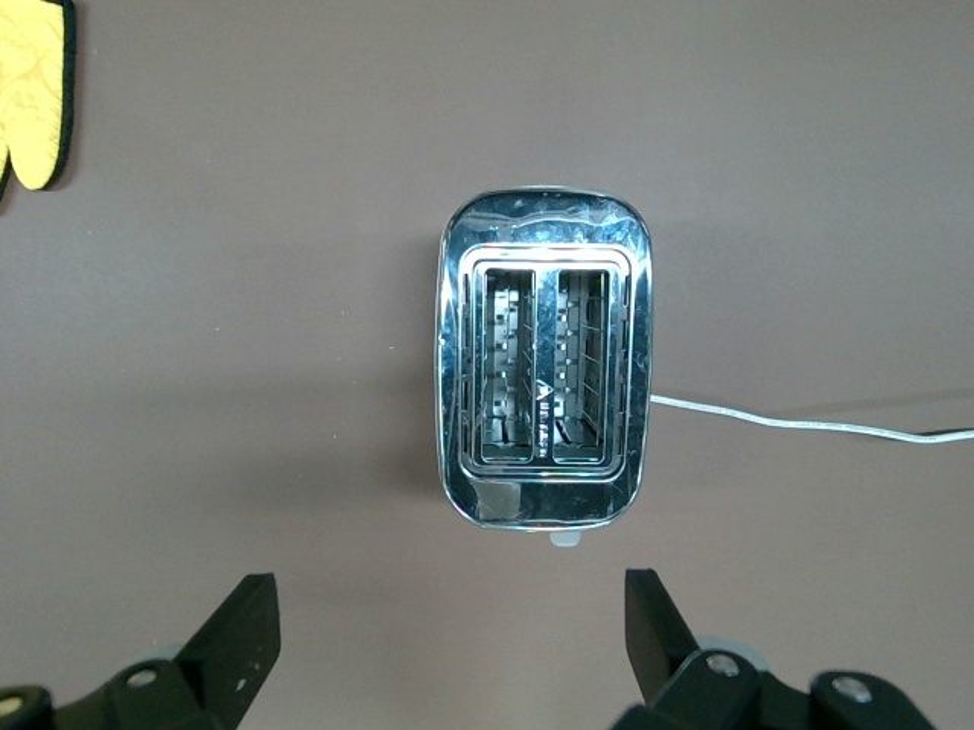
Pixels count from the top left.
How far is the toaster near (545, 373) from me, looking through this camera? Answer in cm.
approx. 41.7 cm
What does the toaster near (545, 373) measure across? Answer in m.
approx. 0.153 m
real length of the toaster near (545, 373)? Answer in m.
approx. 0.246 m
